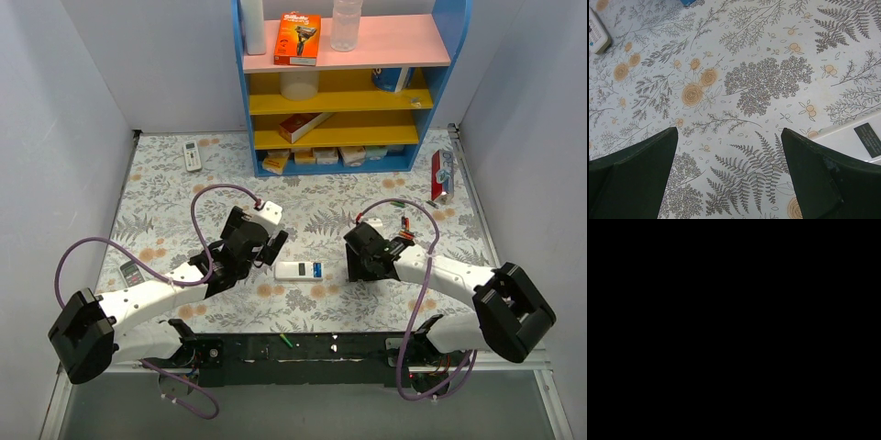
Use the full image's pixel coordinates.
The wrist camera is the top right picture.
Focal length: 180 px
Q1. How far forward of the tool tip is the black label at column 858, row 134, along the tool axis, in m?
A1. 0.030 metres

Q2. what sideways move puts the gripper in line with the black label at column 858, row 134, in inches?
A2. 5.9 inches right

